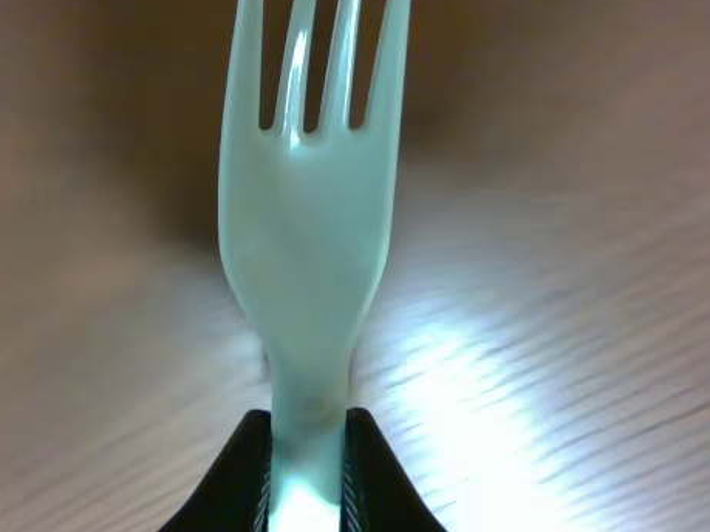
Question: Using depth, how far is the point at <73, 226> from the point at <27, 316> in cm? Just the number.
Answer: 2.5

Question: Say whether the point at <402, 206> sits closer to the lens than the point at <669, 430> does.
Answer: Yes.

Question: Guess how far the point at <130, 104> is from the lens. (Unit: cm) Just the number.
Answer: 8.0

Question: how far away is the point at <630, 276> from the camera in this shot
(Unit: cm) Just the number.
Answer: 9.4

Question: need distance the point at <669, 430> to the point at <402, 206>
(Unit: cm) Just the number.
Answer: 7.4

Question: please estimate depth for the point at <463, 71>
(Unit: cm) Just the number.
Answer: 7.9

